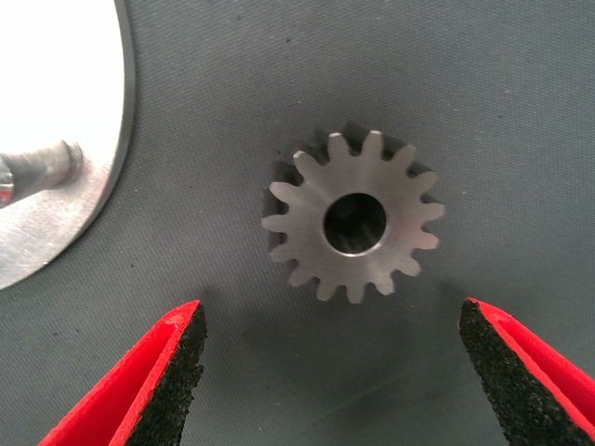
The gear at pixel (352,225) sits 10 cm from the camera.
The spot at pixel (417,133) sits 10 cm from the camera.
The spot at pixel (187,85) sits 9 cm from the camera.
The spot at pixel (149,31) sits 9 cm from the camera.
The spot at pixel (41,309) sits 11 cm from the camera.
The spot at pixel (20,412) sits 12 cm from the camera.
